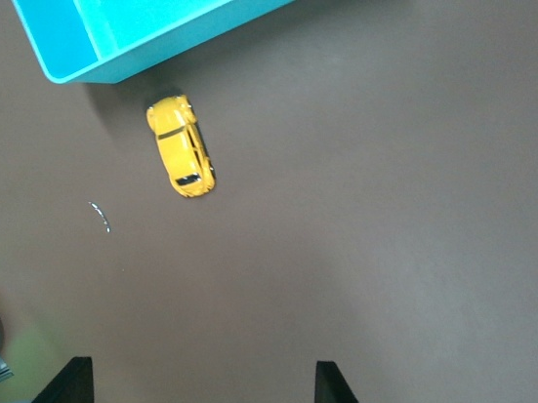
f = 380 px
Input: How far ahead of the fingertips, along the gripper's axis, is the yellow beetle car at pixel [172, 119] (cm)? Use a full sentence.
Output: The along-axis distance from the fingertips to the yellow beetle car at pixel [172, 119] works out to 23.4 centimeters.
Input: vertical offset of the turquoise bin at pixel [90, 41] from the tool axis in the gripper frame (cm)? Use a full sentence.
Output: The up/down move of the end effector in its own frame that lines it up with the turquoise bin at pixel [90, 41] is 24.8 centimeters up.
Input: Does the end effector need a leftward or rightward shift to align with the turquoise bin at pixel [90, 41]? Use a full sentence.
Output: Measured against the claw, the turquoise bin at pixel [90, 41] lies left.
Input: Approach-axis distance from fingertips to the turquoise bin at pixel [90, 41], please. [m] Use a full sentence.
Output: In the pointing direction, the distance still to close between the jaws and the turquoise bin at pixel [90, 41] is 0.253 meters.
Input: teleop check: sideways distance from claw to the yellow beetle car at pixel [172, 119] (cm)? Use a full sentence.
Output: Lining my fingers up with the yellow beetle car at pixel [172, 119] takes a sideways move of 4.7 centimeters left.
